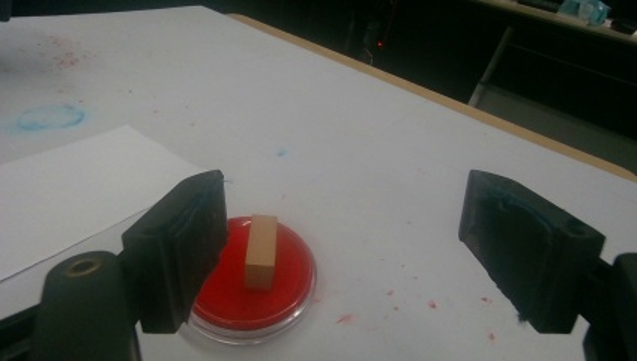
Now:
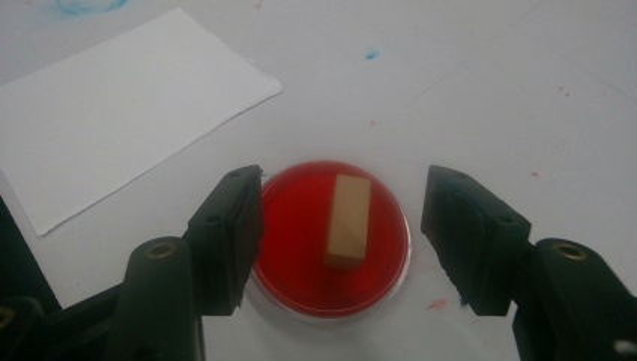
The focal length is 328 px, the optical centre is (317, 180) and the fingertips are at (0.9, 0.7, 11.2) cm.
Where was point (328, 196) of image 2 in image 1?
[246, 235]
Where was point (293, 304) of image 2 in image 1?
[221, 322]
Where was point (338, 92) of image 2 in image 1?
[256, 177]
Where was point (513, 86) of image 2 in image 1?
[385, 169]
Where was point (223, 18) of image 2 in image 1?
[164, 132]
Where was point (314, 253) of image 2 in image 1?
[236, 281]
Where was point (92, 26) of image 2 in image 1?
[47, 137]
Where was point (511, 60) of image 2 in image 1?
[382, 154]
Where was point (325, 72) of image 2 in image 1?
[245, 165]
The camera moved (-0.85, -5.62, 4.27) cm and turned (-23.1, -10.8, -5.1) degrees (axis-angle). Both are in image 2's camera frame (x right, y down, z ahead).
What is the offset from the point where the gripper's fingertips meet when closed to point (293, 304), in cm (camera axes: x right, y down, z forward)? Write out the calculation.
In image 1: (221, 322)
Lens distortion: small
With the camera's turn undone = (221, 322) rotated by (23.1, 10.8, 5.1) degrees = (286, 174)
Disparity in y = 174 - 304 = -130 px
Pixels from centre = 174 - 180 = -6 px
Depth = (focal length * move down - pixels from centre * move ahead) / disparity = (328 * (-5.62) - (-6) * 4.27) / (-130) = (-1843.36 - (-25.62)) / (-130) = -1817.74 / (-130) = 14.0 cm
Right of the camera = (x - centre x) * depth / focal length = (293 - 317) * 14.0 / 328 = -1.0 cm
Down from the camera = (y - centre y) * depth / focal length = (304 - 180) * 14.0 / 328 = 5.3 cm
From the fingertips = (right, down, depth) - fingertips = (-1.0, 5.3, 14.0) - (0.9, 0.7, 11.2) = (-1.9, 4.6, 2.8) cm
Between the fingers? no
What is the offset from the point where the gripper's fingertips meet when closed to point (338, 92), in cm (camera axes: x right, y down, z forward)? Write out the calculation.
In image 1: (256, 177)
Lens distortion: small
With the camera's turn undone = (256, 177) rotated by (23.1, 10.8, 5.1) degrees = (323, 34)
Disparity in y = 34 - 92 = -58 px
Pixels from centre = 34 - 180 = -146 px
Depth = (focal length * move down - pixels from centre * move ahead) / disparity = (328 * (-5.62) - (-146) * 4.27) / (-58) = (-1843.36 - (-623.42)) / (-58) = -1219.94 / (-58) = 21.0 cm
Right of the camera = (x - centre x) * depth / focal length = (338 - 317) * 21.0 / 328 = 1.3 cm
Down from the camera = (y - centre y) * depth / focal length = (92 - 180) * 21.0 / 328 = -5.6 cm
From the fingertips = (right, down, depth) - fingertips = (1.3, -5.6, 21.0) - (0.9, 0.7, 11.2) = (0.4, -6.3, 9.8) cm
Between the fingers? no
